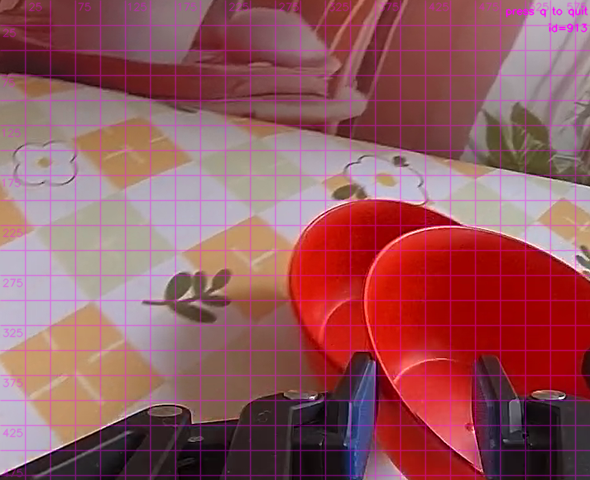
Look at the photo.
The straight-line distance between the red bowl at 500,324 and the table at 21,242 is two hundred forty-three millimetres.
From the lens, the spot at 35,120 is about three hundred seventy-nine millimetres away.
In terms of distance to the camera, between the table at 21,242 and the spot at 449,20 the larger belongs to the spot at 449,20.
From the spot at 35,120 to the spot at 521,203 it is three hundred fifty-six millimetres.
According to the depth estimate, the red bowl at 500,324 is two hundred twenty millimetres from the camera.
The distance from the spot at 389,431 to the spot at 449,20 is four hundred thirty-nine millimetres.
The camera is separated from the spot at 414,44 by five hundred twenty-four millimetres.
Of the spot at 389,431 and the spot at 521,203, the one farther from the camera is the spot at 521,203.
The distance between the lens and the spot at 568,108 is five hundred ninety-one millimetres.
